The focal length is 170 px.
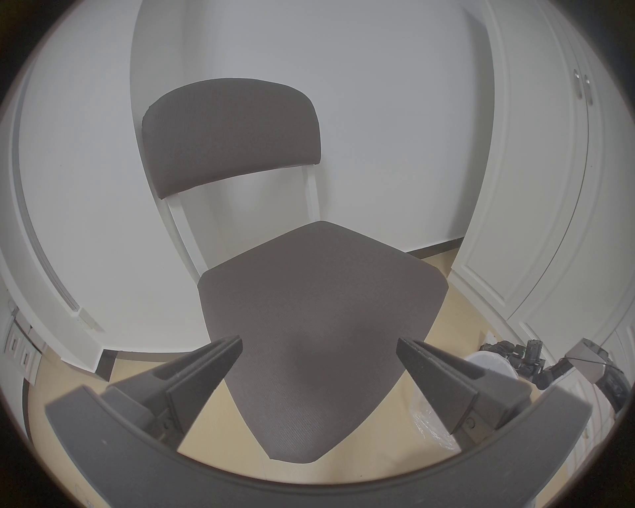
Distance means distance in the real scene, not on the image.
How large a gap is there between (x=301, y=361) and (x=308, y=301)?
3.61 inches

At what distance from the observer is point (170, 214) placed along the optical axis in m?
0.267

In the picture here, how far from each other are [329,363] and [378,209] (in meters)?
0.672

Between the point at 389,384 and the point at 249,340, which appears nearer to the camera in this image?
the point at 389,384

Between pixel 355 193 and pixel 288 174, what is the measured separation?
0.270m

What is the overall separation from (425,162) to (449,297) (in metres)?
0.679

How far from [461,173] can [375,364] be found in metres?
1.066

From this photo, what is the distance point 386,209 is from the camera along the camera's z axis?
71.7 centimetres

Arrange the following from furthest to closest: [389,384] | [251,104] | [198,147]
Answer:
[251,104], [198,147], [389,384]

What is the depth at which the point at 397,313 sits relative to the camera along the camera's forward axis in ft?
0.737

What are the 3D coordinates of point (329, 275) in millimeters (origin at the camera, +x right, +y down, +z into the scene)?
(23, 36, 299)

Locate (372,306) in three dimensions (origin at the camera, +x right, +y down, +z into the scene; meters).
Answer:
(0.081, 0.077, 0.238)

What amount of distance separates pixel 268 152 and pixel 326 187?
312mm

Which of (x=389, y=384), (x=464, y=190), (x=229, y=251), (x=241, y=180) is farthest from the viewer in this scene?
(x=464, y=190)

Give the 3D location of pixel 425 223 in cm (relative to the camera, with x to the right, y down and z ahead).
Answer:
(59.4, -17.2, 83.1)

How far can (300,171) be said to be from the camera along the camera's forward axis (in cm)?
53.9

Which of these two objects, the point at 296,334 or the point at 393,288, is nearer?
the point at 296,334

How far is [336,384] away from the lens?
0.513 feet

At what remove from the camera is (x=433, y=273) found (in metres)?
0.283

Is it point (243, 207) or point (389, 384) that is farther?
point (243, 207)

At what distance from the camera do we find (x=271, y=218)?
23.72 inches

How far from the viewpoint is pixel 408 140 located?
0.553 metres

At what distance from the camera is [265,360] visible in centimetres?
17.9
